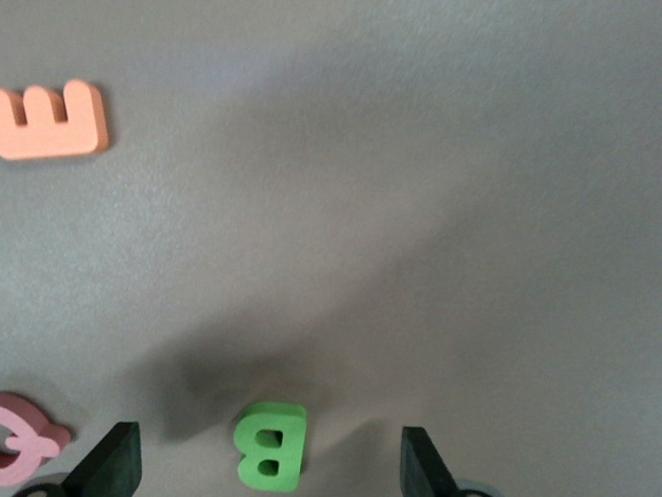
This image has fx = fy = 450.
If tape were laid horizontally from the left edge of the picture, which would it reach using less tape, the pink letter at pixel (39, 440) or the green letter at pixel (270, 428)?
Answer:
the pink letter
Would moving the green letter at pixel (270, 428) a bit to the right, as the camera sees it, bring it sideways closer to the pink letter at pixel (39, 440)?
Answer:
no
